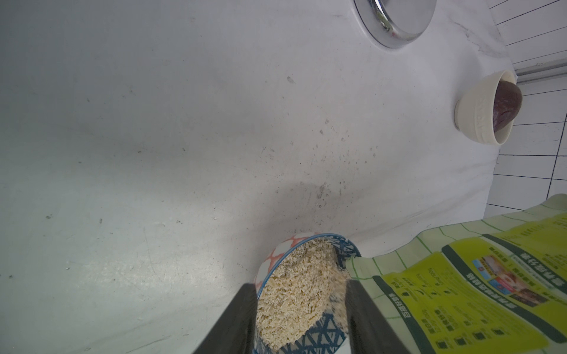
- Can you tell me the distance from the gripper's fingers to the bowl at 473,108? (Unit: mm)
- 404 mm
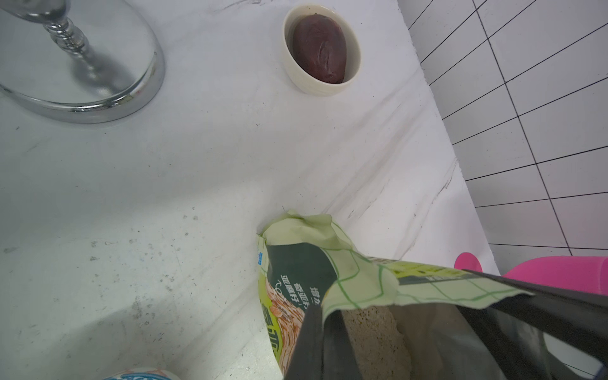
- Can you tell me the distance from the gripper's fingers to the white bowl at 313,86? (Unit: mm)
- 248 mm
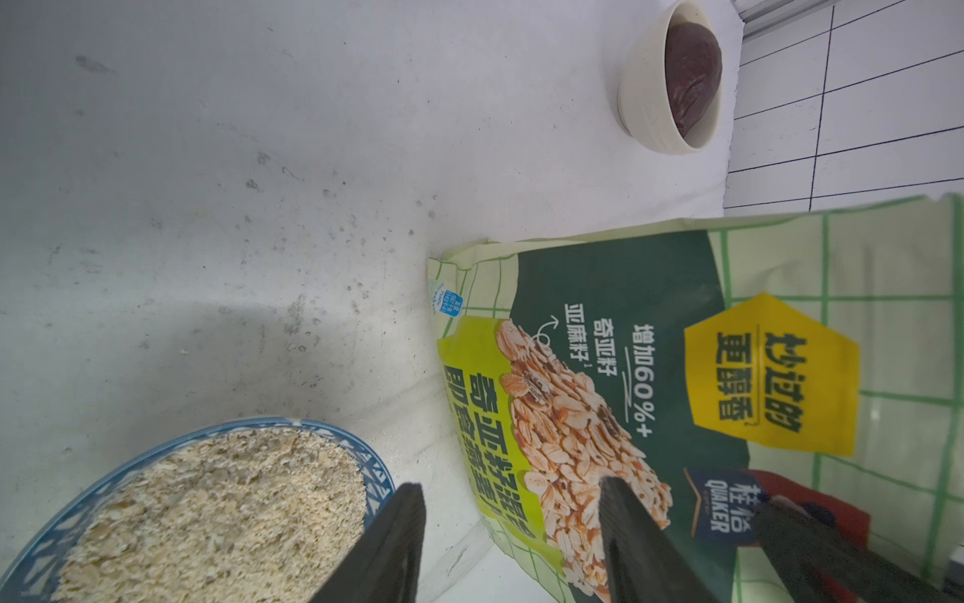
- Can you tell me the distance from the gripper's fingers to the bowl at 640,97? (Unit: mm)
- 305 mm
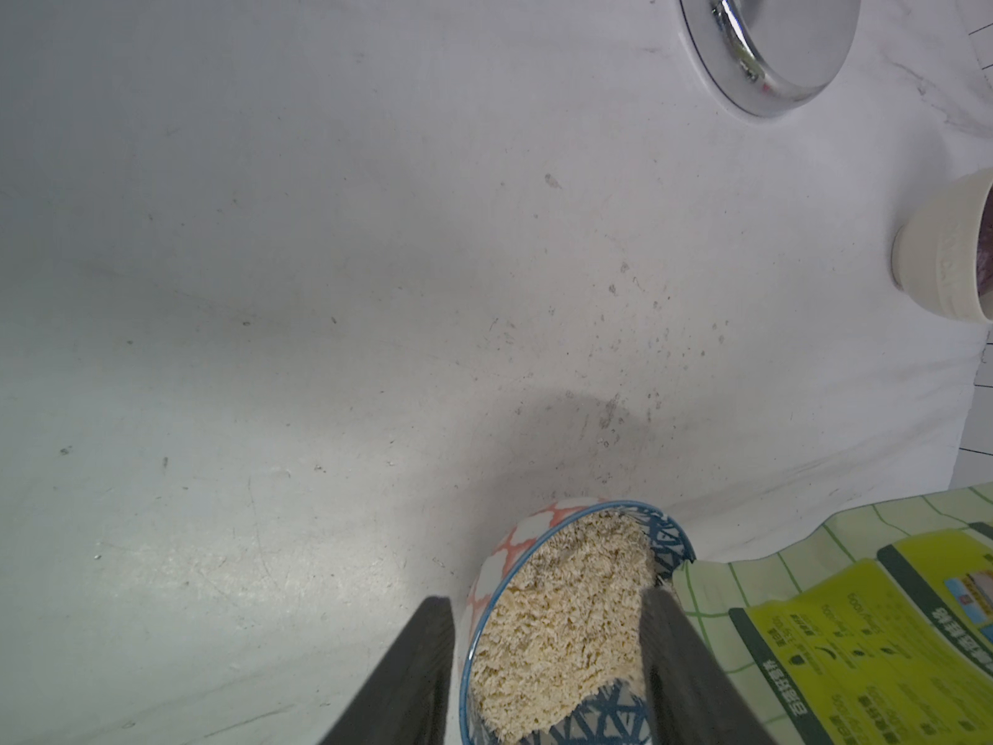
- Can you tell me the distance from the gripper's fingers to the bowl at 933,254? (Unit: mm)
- 407 mm
